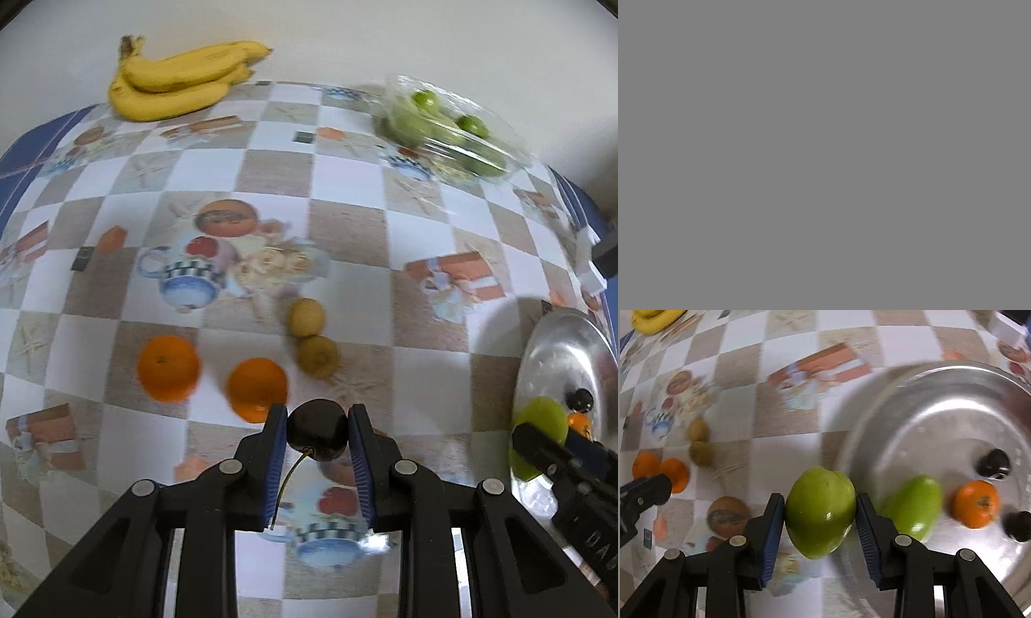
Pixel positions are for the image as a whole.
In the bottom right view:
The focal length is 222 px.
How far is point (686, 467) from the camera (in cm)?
21.5
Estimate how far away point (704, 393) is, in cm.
24.1
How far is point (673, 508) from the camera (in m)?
0.203
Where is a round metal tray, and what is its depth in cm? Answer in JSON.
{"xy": [962, 396], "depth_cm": 16.7}
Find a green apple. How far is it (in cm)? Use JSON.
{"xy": [820, 513], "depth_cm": 10.5}
